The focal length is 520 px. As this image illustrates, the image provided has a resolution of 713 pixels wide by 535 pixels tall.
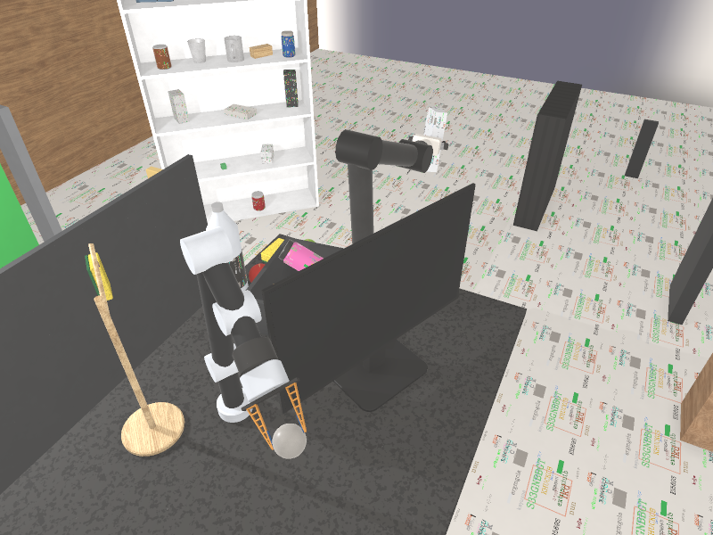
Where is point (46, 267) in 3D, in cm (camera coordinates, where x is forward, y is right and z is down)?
(144.0, -85.5, -0.1)

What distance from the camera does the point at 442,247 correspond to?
1.255 metres

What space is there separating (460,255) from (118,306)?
44.48 inches

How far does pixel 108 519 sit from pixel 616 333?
232.7 centimetres

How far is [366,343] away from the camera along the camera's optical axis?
4.062 feet

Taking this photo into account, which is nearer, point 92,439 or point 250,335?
point 250,335

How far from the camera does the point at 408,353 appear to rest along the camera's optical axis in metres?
1.387

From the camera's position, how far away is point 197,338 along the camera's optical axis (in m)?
1.448

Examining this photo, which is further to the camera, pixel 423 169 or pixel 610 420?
pixel 610 420

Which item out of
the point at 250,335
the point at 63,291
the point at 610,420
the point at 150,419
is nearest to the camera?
the point at 250,335

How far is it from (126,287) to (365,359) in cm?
90.1

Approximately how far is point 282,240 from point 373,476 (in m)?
0.874

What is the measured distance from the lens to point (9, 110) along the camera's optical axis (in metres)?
2.361

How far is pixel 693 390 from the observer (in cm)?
210.3

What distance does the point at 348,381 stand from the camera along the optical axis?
1316mm

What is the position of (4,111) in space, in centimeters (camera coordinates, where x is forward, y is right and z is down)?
(234.2, -158.3, -69.9)

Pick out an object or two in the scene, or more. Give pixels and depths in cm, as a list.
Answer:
- ball (289, 440): 85.0 cm
- monitor (369, 305): 116.6 cm

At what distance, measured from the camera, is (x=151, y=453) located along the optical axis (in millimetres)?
1161
